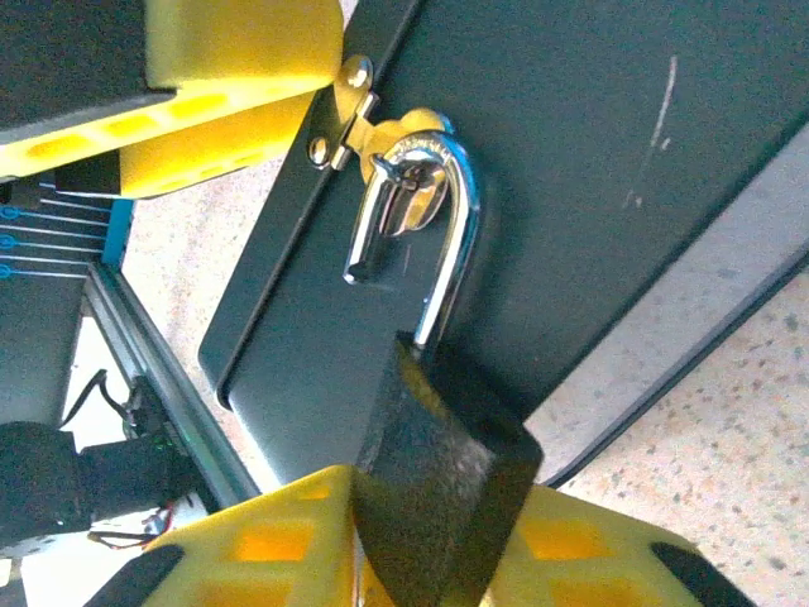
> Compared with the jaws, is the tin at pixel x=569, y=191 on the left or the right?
right
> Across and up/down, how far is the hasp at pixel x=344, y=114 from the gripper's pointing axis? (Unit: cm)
left by 1.3 centimetres / up by 6.4 centimetres
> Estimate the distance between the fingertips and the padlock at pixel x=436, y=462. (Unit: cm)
around 3.6 centimetres
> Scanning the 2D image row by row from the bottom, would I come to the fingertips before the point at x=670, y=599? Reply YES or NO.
NO
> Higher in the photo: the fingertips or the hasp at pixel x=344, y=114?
the hasp at pixel x=344, y=114
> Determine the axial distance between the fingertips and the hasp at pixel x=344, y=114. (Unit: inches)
around 1.3 inches
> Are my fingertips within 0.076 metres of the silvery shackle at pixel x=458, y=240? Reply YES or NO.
YES
